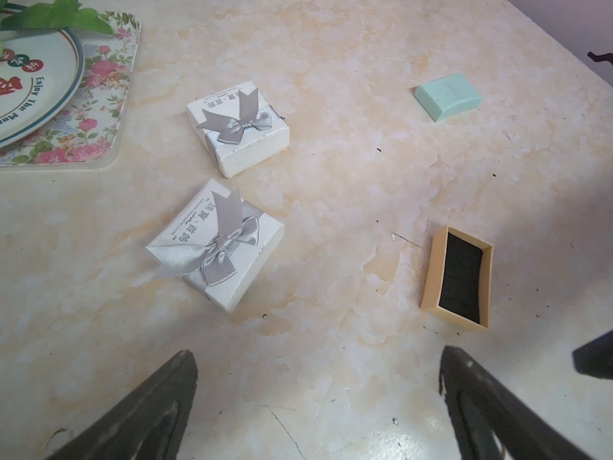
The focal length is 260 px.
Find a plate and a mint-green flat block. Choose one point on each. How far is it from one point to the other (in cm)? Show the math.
Plate: pixel (48, 51), depth: about 27.4 cm
Mint-green flat block: pixel (448, 96), depth: about 34.2 cm
Offset across the image: about 46.2 cm
Depth offset = 34.2 - 27.4 = 6.8 cm
Total distance = sqrt(offset across the image^2 + depth offset^2) = sqrt(46.2^2 + 6.8^2) = 46.7 cm
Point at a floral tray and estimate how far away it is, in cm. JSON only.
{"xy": [120, 99], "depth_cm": 27.9}
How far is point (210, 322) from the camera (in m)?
0.21
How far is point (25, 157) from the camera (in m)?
0.24
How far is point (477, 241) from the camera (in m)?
0.25
